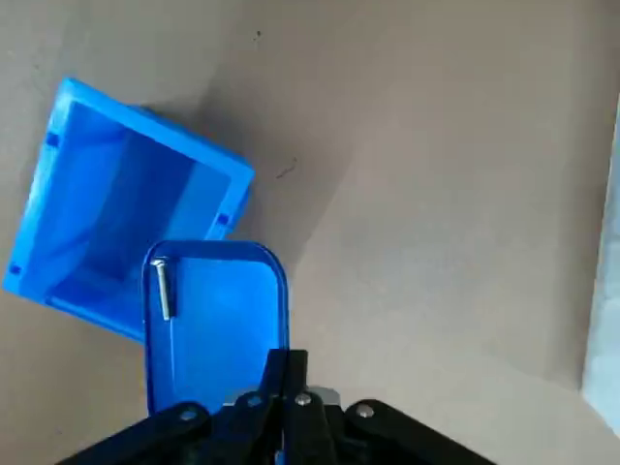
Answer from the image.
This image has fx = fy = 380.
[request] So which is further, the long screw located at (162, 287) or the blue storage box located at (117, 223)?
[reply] blue storage box
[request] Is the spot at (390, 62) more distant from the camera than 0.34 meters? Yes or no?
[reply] no
